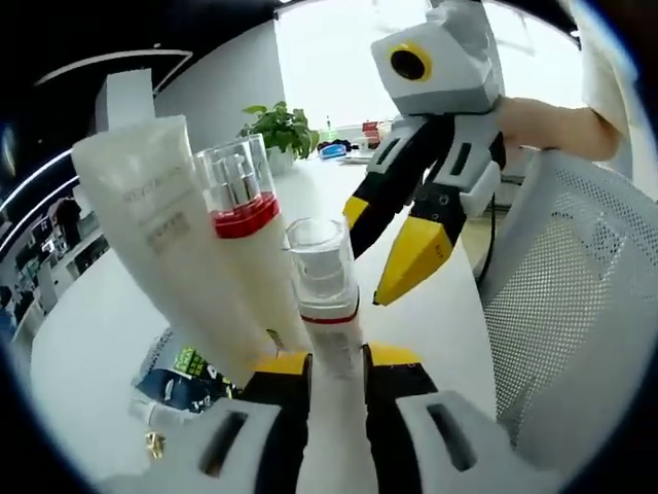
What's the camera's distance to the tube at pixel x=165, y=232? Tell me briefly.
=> That's 6 cm.
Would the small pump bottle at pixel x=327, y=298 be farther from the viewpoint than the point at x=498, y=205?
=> No.
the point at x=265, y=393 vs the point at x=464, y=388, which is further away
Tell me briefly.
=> The point at x=464, y=388, by depth.
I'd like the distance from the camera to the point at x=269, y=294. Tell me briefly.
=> Depth: 12 cm.
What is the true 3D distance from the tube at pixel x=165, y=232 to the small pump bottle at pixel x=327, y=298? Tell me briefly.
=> Looks like 7 cm.
